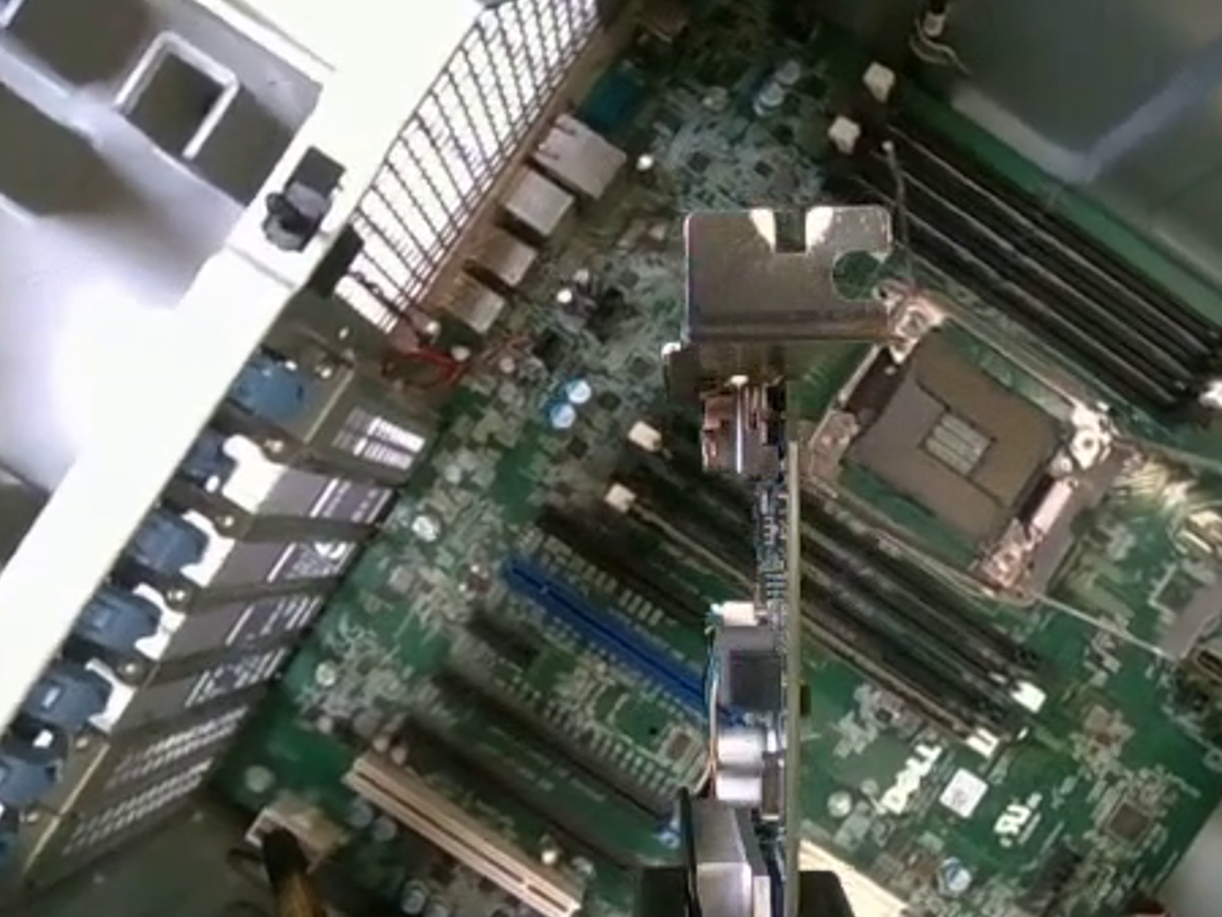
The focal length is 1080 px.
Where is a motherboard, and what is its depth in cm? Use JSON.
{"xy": [1098, 512], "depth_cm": 35.2}
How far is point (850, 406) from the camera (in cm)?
35.0
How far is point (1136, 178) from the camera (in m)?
0.328
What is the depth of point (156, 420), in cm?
20.0
